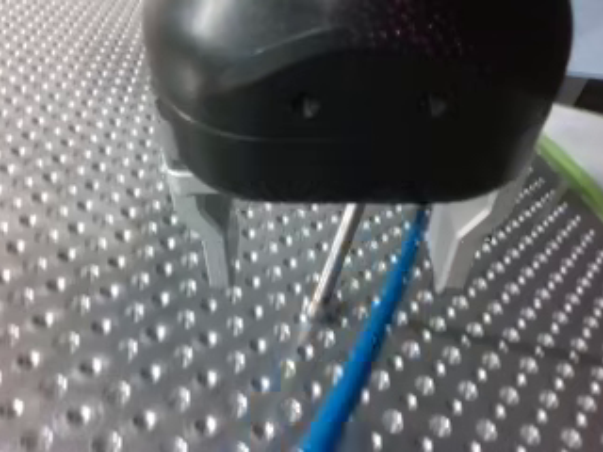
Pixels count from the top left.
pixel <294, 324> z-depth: 0.243 meters
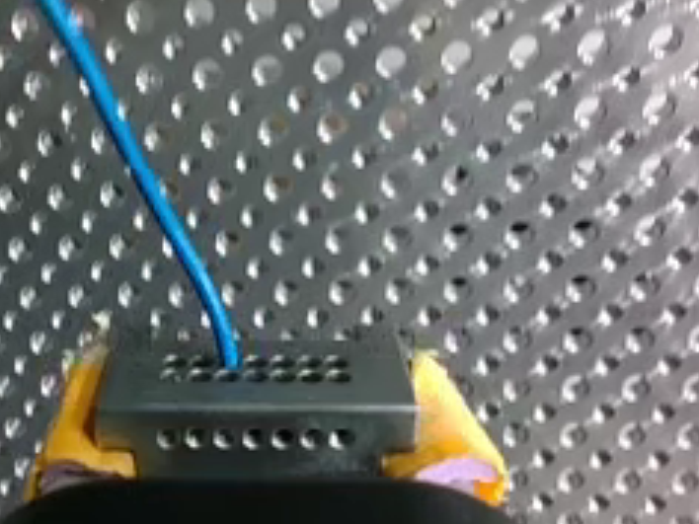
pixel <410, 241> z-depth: 0.313 meters
